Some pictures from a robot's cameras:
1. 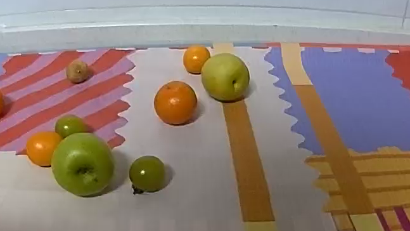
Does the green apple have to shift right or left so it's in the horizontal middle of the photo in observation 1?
Right

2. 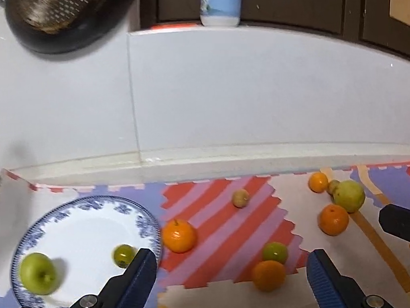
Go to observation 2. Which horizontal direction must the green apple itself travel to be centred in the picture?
Left

